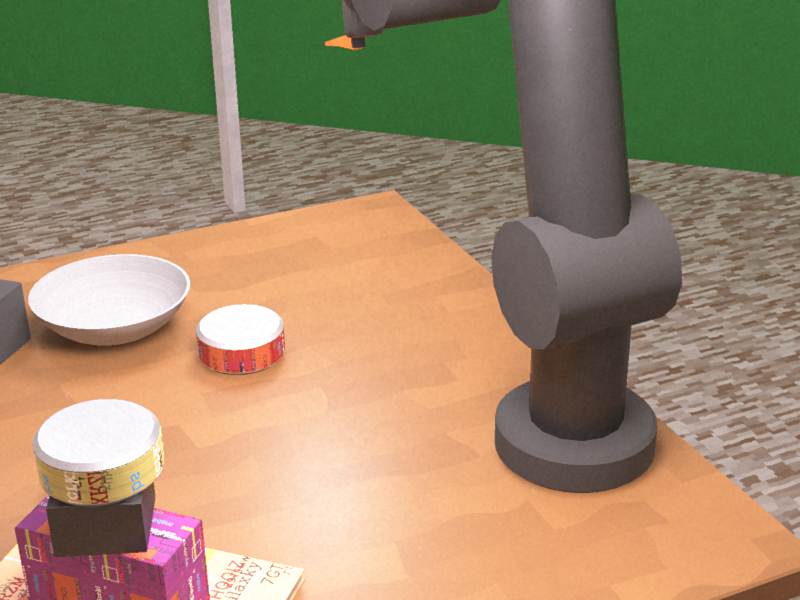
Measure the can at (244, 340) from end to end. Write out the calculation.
Real size ≈ 8.3 cm
Opposite edges: (197, 340), (284, 340)
Apparent size = 284 - 197 = 87 px
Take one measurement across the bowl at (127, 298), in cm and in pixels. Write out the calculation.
Real size ≈ 15.4 cm
Opposite edges: (31, 307), (186, 293)
Apparent size = sqrt((186 - 31)^2 + (307 - 293)^2) = 156 px
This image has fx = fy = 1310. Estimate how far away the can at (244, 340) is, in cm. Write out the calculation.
Distance from the camera = focal length * real size / apparent size = 1310 * 8.3 / 87 = 125.0 cm
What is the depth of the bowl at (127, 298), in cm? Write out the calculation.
Distance from the camera = focal length * real size / apparent size = 1310 * 15.4 / 156 = 129.3 cm
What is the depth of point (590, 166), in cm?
100.3
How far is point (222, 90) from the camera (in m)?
3.693
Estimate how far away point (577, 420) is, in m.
1.087
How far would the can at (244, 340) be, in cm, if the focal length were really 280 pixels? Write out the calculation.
Distance from the camera = focal length * real size / apparent size = 280 * 8.3 / 87 = 26.7 cm
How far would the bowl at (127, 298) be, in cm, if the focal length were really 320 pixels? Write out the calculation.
Distance from the camera = focal length * real size / apparent size = 320 * 15.4 / 156 = 31.6 cm
